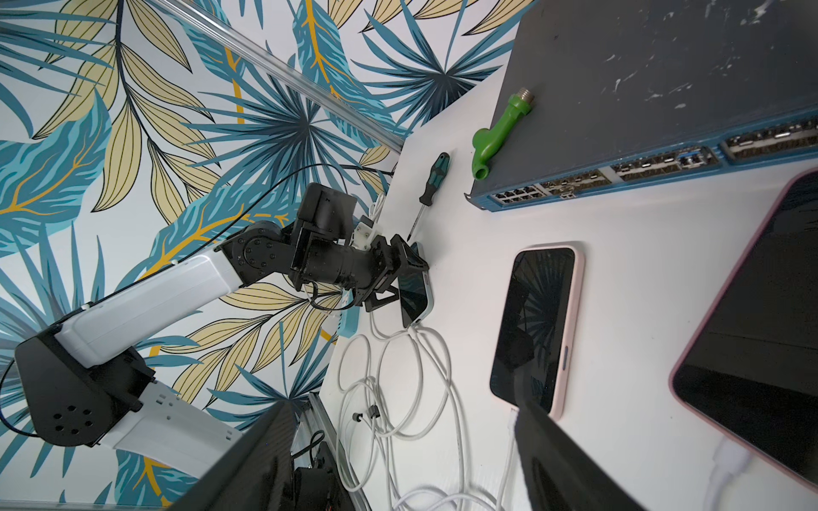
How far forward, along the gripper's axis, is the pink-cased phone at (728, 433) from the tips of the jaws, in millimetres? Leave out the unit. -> 39
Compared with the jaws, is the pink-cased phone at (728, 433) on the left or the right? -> right
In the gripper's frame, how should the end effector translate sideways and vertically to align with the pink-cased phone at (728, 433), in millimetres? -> 180 to the right, 68 down
